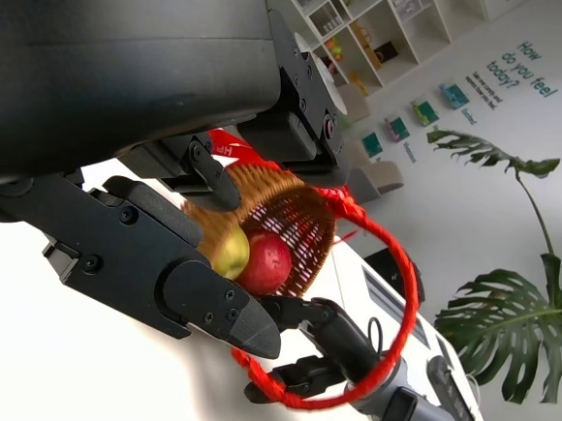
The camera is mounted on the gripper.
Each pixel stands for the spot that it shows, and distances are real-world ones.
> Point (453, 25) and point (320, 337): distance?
4.13 m
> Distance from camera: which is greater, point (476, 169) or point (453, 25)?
I'd go with point (453, 25).
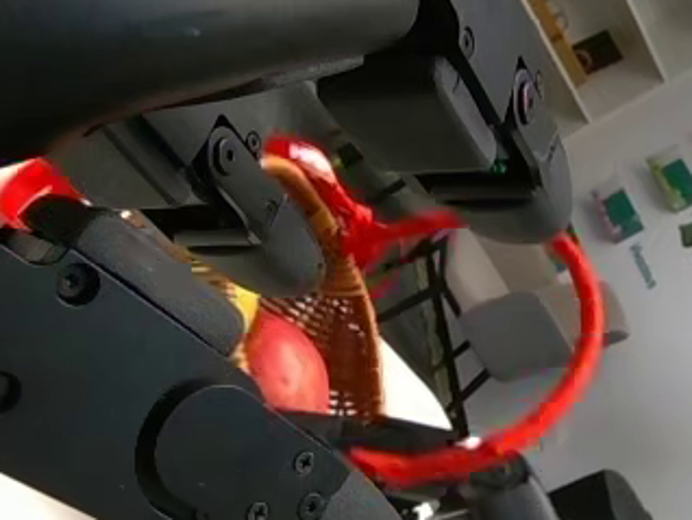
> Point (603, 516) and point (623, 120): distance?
2.18 m
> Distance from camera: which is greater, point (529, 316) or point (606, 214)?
I'd go with point (606, 214).
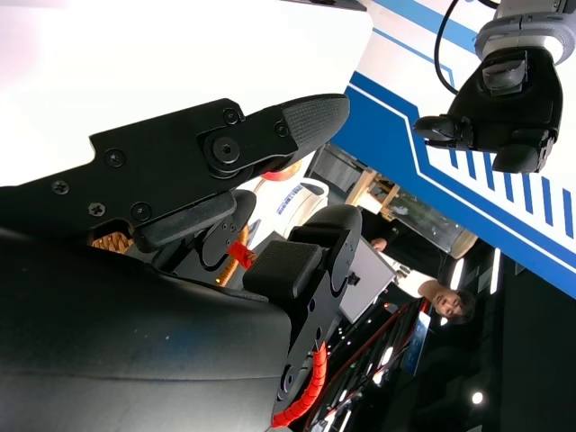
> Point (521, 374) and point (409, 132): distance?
2.98 m
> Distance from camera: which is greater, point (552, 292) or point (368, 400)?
I'd go with point (368, 400).
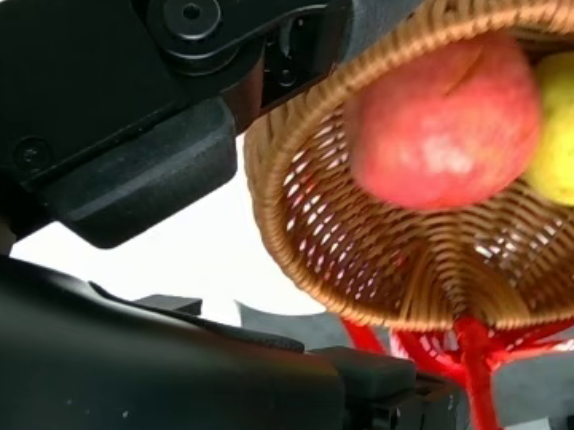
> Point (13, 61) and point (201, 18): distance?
0.02 m
